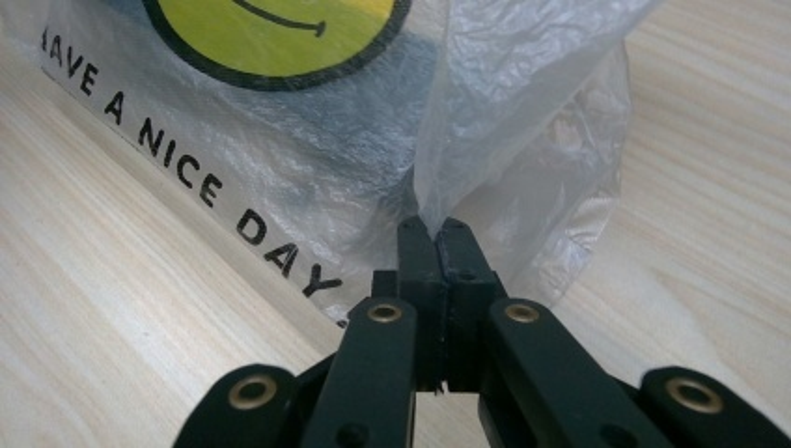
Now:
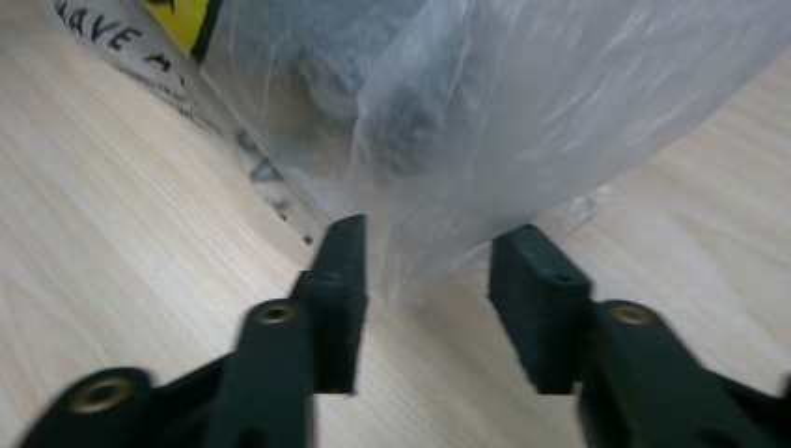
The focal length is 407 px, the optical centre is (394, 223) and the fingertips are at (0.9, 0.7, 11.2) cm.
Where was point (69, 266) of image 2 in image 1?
[50, 332]
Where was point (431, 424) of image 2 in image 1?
out of view
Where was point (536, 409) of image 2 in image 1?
out of view
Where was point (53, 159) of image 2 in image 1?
[36, 220]
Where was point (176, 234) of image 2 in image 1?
[166, 296]
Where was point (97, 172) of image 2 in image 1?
[83, 232]
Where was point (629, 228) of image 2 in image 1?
[612, 283]
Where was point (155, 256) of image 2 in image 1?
[144, 320]
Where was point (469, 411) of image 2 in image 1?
out of view
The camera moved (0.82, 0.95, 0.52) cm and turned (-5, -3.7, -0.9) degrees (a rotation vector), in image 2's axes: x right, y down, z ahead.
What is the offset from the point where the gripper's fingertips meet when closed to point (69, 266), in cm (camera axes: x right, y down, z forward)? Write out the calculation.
Same point in image 1: (50, 332)
Lens distortion: small
With the camera's turn undone = (50, 332) rotated by (5, 3.7, 0.9) degrees = (97, 286)
Shift in x = 97 - 69 = 28 px
Pixels from centre = 97 - 394 = -297 px
Depth = (focal length * move right - pixels from centre * move ahead) / shift = (407 * 0.82 - (-297) * 0.52) / 28 = (333.74 - (-154.44)) / 28 = 488.18 / 28 = 17.4 cm
Right of the camera ~ -14.1 cm
Down from the camera ~ 1.8 cm
From the fingertips = (right, down, depth) - fingertips = (-14.1, 1.8, 17.4) - (0.9, 0.7, 11.2) = (-15.0, 1.1, 6.2) cm
Is that point where the fingertips would close? no
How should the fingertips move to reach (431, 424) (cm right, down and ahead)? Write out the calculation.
Same point in image 1: out of view, so can't triangulate
Estimated depth ~ 13.6 cm
Right of the camera = (x - centre x) * depth / focal length = (431 - 394) * 13.6 / 407 = 1.2 cm
Down from the camera = (y - centre y) * depth / focal length = (424 - 223) * 13.6 / 407 = 6.7 cm
From the fingertips = (right, down, depth) - fingertips = (1.2, 6.7, 13.6) - (0.9, 0.7, 11.2) = (0.3, 6.0, 2.4) cm
Is that point where the fingertips would close? no
